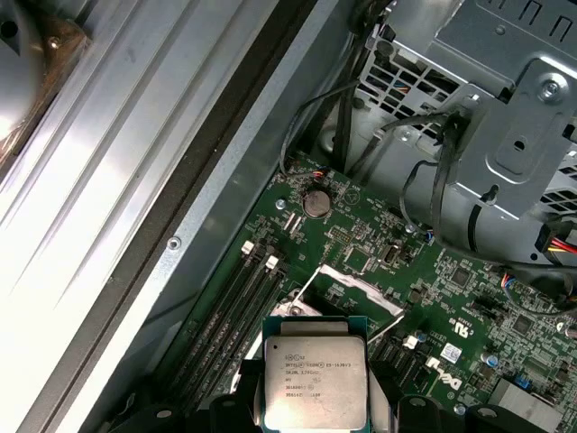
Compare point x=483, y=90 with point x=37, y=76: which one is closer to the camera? Point x=483, y=90.
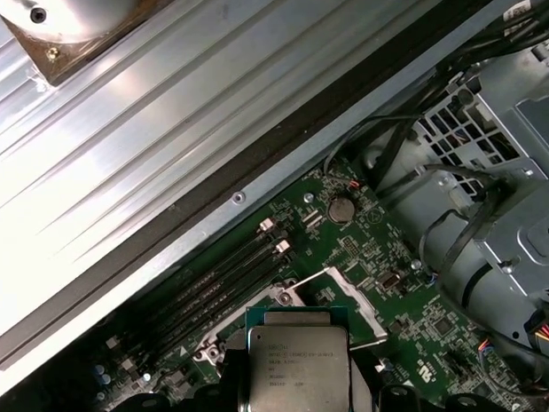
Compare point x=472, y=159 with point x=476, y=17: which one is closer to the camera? Point x=476, y=17.
